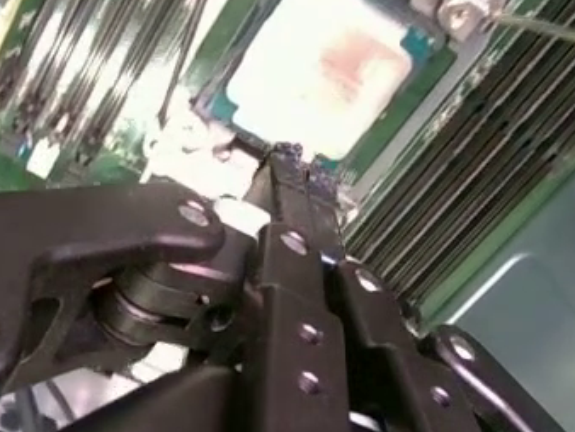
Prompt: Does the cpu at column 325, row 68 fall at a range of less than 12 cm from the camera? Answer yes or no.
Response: No

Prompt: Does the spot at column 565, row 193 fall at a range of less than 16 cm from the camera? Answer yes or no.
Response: No

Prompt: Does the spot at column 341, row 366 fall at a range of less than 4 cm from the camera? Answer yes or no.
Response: No

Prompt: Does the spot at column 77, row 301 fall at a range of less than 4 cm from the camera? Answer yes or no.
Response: No

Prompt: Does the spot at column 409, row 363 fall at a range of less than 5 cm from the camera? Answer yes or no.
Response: No

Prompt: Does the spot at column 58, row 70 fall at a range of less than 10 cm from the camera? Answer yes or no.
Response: No

